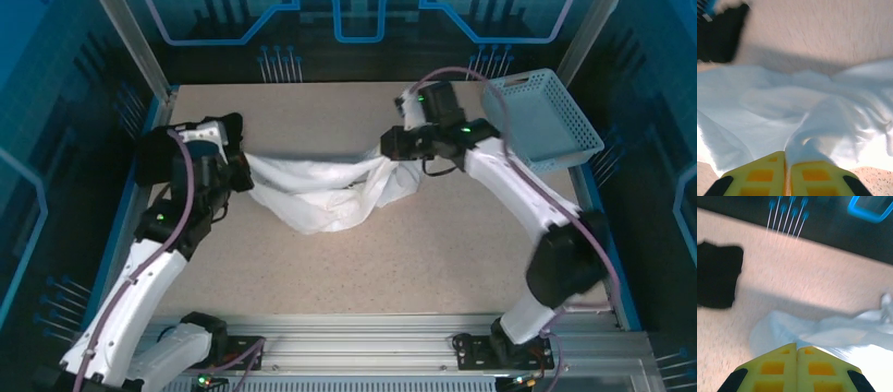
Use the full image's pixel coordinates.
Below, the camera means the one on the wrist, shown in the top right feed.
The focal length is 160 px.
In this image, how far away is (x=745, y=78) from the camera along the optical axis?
0.367 meters

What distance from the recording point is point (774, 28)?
0.403 meters

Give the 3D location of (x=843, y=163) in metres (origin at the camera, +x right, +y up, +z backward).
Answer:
(0.074, -0.100, -0.246)

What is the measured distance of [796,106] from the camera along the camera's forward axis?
1.033 ft

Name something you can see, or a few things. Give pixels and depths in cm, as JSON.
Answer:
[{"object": "cloth", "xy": [775, 106], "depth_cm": 32.4}]

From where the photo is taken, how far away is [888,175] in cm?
23.7

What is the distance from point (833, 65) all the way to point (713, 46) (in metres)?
0.359

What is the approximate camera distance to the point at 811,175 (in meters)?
0.070

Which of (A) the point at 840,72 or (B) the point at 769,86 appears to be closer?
(A) the point at 840,72

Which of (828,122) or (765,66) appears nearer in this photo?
(828,122)

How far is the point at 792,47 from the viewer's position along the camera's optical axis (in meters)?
0.364

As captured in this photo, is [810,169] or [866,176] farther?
[866,176]

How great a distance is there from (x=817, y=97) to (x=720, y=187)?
0.255m

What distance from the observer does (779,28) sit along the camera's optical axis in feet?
1.292

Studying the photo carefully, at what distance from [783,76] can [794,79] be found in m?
0.030

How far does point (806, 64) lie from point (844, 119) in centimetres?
14.1

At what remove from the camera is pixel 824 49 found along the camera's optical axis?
326 mm

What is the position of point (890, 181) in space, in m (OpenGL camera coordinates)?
(0.136, -0.120, -0.234)
